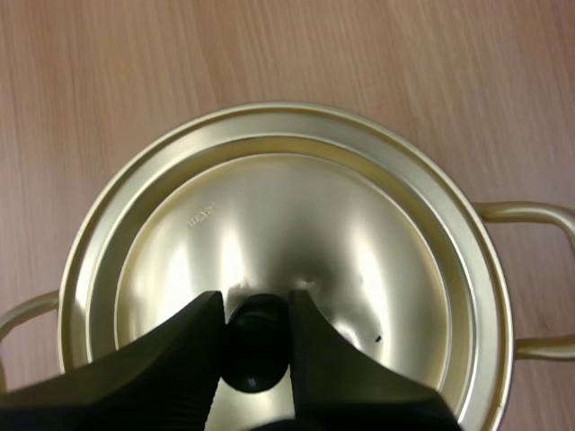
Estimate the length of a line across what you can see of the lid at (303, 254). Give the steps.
True size ≈ 16.0 cm
Edge pixels: (84, 222), (503, 284)
Size in the image = √((503 − 84)² + (284 − 222)²) = 424 px
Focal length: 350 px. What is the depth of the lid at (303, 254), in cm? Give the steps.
Depth = focal length × true size / size in the image = 350 × 16.0 / 424 = 13.2 cm
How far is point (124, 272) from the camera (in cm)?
14.6
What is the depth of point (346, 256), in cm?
14.1
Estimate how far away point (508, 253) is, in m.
0.189
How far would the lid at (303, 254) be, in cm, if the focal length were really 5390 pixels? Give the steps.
Depth = focal length × true size / size in the image = 5390 × 16.0 / 424 = 203.4 cm
